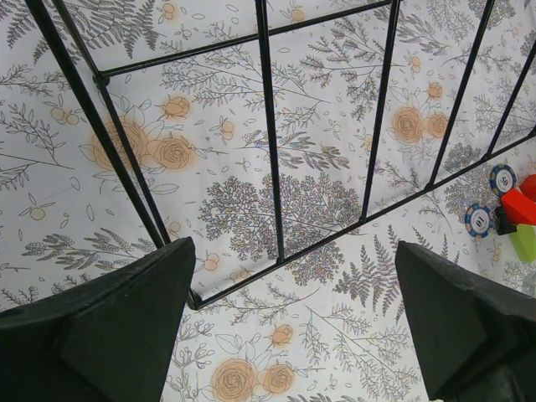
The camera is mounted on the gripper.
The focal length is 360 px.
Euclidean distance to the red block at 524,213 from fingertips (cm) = 37
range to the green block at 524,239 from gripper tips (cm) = 38
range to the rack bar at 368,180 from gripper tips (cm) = 20
